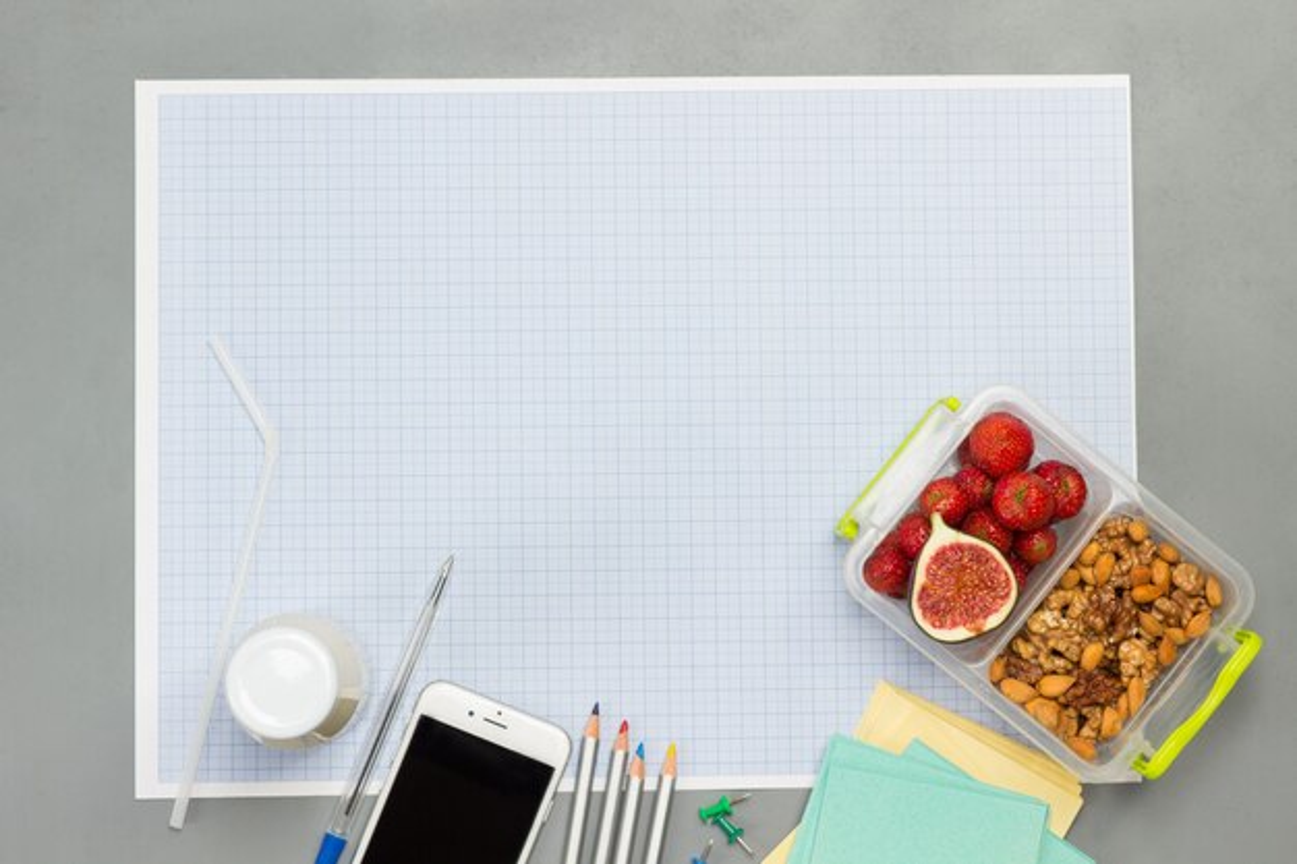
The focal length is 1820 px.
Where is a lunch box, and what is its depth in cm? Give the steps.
Pixel: (1103, 500)
Opposite edges: (896, 450), (1211, 715)
Apparent size = √((1211 - 896)² + (715 - 450)²) = 412 px
Physical size ≈ 16.9 cm
Distance from the camera = focal length × physical size / apparent size = 1820 × 16.9 / 412 = 74.7 cm
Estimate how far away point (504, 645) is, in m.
0.761
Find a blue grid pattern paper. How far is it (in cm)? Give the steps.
Pixel: (593, 384)
Opposite edges: (146, 475), (1123, 268)
Apparent size = √((1123 - 146)² + (475 - 268)²) = 999 px
Physical size ≈ 42.0 cm
Distance from the camera = focal length × physical size / apparent size = 1820 × 42.0 / 999 = 76.5 cm
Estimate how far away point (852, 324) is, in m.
0.766
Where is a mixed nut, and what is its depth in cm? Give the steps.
Pixel: (1107, 635)
Opposite edges: (1036, 720), (1177, 550)
Apparent size = √((1177 - 1036)² + (720 - 550)²) = 221 px
Physical size ≈ 8.9 cm
Distance from the camera = focal length × physical size / apparent size = 1820 × 8.9 / 221 = 73.3 cm
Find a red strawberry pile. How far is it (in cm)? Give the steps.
Pixel: (987, 504)
Opposite edges: (865, 570), (1068, 465)
Apparent size = √((1068 - 865)² + (570 - 465)²) = 229 px
Physical size ≈ 9.2 cm
Distance from the camera = focal length × physical size / apparent size = 1820 × 9.2 / 229 = 73.1 cm
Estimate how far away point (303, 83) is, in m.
0.760
